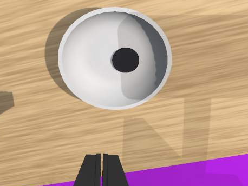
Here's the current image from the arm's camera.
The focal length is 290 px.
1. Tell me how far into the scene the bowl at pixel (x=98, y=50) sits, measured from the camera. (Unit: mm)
220 millimeters.
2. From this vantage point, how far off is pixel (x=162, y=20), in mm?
213 millimeters.
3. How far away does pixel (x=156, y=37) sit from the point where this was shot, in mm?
207 millimeters.
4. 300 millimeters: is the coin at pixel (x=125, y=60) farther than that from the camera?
No.
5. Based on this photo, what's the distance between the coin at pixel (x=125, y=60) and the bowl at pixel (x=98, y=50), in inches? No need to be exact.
1 inch.
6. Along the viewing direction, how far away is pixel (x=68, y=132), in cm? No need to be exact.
27 centimeters.
